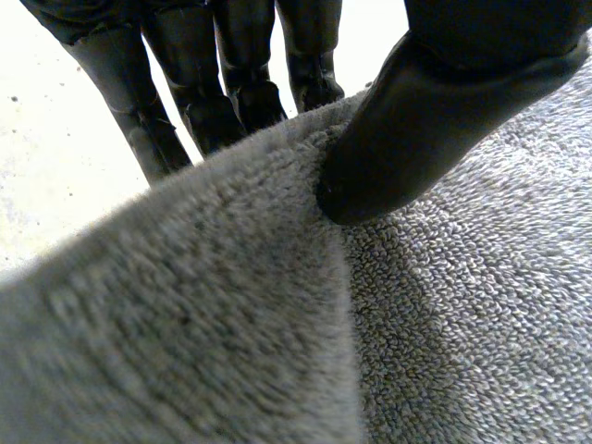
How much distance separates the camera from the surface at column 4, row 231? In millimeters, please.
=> Estimated at 490 millimeters.
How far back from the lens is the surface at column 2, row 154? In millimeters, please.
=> 501 millimeters from the camera.
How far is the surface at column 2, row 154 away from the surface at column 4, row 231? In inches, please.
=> 4.3 inches or so.
